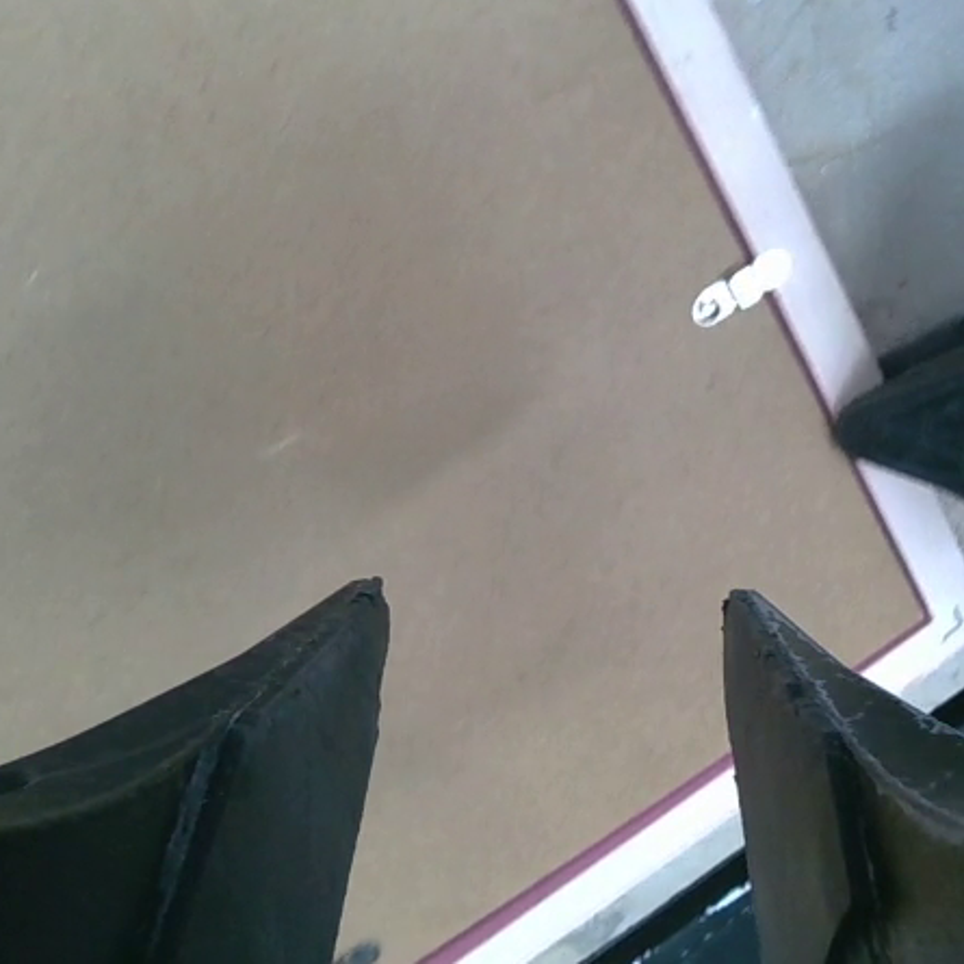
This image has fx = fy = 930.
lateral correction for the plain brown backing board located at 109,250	Left by 0.091 m.
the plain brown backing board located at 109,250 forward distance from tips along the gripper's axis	0.073 m.
